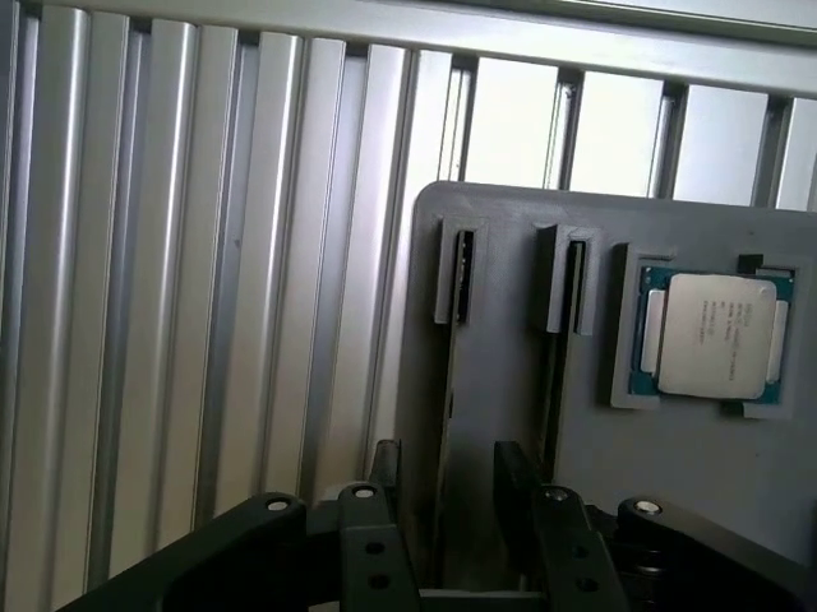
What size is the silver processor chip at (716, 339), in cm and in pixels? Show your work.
Actual span ≈ 4.1 cm
Edges: (710, 396), (724, 276)
Span in pixels = √((724 - 710)² + (396 - 276)²) = 121 px
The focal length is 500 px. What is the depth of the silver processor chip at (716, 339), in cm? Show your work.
Depth = focal length · actual span / span in pixels = 500 · 4.1 / 121 = 16.9 cm
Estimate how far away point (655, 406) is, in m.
0.17
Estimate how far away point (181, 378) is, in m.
0.19
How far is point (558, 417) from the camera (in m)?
0.17
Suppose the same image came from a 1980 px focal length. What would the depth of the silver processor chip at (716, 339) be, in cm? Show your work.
Depth = focal length · actual span / span in pixels = 1980 · 4.1 / 121 = 67.1 cm
